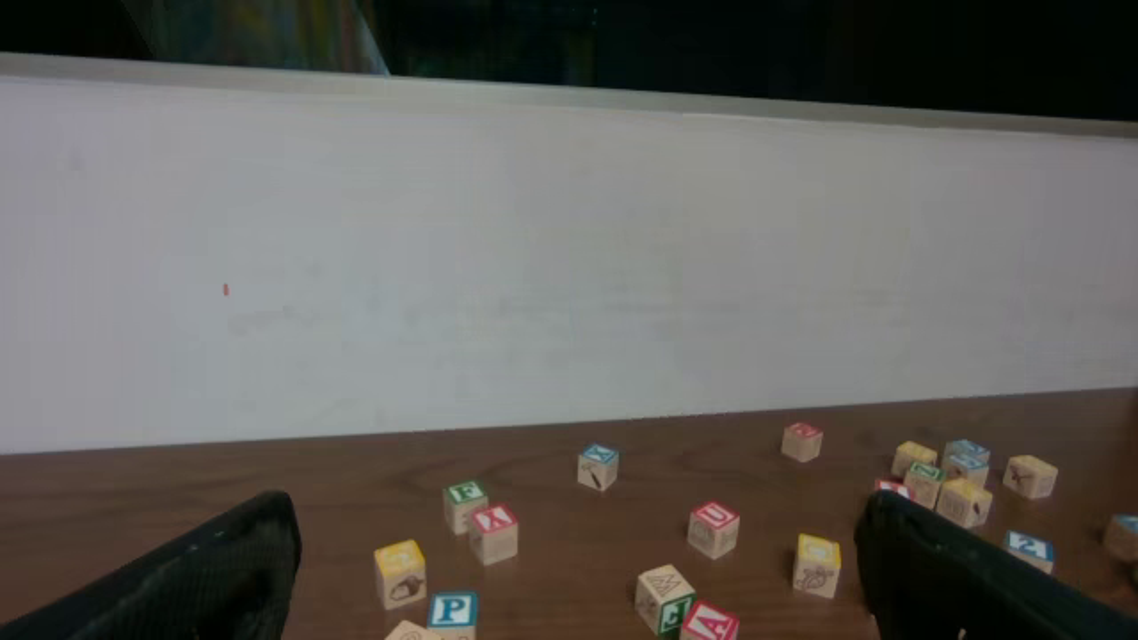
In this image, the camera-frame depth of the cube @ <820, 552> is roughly 17 inches.
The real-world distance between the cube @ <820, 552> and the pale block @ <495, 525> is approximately 10 inches.
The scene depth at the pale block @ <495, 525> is 18 inches.
